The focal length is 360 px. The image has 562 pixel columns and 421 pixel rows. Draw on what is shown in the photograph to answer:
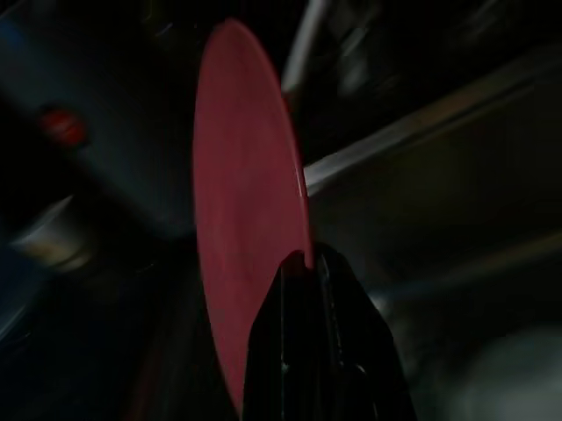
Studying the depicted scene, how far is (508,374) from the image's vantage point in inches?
11.77

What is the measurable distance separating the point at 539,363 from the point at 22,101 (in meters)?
0.482

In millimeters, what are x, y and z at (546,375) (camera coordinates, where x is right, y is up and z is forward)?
(216, -139, 284)

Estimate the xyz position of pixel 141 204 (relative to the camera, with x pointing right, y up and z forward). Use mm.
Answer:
(-138, 0, 356)

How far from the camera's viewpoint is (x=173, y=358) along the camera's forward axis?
1.021ft

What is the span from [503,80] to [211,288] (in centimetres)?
29.6

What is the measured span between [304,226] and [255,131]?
0.240ft

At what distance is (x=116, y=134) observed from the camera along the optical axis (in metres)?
0.321

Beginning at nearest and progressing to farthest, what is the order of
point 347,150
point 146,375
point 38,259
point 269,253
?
1. point 269,253
2. point 146,375
3. point 347,150
4. point 38,259

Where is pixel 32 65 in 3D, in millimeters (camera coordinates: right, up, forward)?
(-196, 111, 282)

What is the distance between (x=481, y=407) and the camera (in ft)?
0.962

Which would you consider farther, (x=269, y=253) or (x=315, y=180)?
(x=315, y=180)

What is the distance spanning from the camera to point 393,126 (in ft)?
1.102

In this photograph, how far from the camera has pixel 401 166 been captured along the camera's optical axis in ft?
1.105

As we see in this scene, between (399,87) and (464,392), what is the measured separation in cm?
28.8

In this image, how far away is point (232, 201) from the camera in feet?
0.660

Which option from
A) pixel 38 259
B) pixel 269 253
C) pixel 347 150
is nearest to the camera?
pixel 269 253

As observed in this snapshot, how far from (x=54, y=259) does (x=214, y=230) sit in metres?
0.384

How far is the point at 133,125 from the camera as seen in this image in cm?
32.6

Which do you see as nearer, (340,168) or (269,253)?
(269,253)

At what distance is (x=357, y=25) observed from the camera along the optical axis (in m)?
0.342

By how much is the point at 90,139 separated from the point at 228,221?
187 millimetres

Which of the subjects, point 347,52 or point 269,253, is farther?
point 347,52
